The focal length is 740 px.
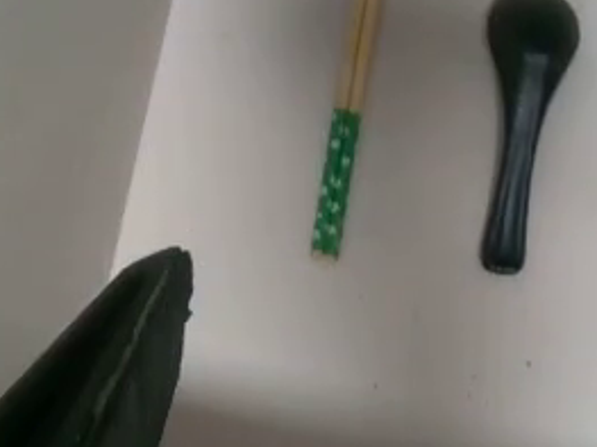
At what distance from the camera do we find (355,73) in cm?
38.7

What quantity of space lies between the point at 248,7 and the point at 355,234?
127mm

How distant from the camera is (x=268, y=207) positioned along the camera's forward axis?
0.39m

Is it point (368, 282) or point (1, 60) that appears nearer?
point (1, 60)

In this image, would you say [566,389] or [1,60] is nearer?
[1,60]

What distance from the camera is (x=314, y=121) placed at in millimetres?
391

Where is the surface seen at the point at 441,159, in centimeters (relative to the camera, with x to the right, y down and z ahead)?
(7.4, -3.3, 38.4)

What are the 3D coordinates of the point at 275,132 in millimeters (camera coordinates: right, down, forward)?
(-10, -46, 392)

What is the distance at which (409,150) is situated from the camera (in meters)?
0.39

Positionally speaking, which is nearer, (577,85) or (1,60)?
(1,60)

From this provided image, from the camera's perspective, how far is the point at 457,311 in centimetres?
37.4

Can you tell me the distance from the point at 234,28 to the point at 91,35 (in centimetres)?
9.3

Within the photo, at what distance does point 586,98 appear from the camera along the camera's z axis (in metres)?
0.38

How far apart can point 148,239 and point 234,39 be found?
0.11 metres

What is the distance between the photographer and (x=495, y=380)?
36.6 centimetres

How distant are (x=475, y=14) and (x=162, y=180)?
18.2 centimetres

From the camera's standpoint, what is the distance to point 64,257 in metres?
0.34

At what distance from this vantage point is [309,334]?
1.252 feet

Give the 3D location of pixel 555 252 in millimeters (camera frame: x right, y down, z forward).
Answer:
(132, 15, 371)

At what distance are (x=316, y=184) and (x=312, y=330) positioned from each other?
2.92 inches

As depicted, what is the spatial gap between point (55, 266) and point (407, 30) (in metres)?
0.21
